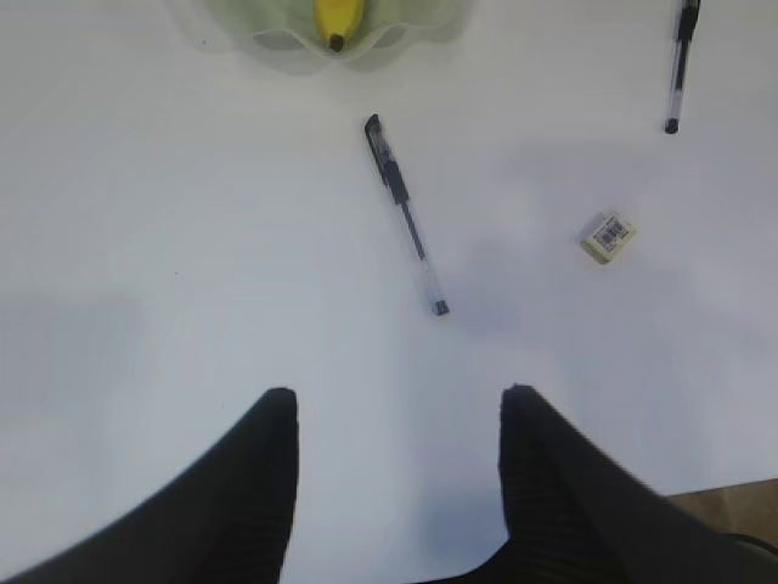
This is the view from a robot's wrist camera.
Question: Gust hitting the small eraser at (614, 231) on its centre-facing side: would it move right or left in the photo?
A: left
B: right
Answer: B

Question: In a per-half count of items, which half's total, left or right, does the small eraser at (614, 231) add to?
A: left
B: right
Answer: B

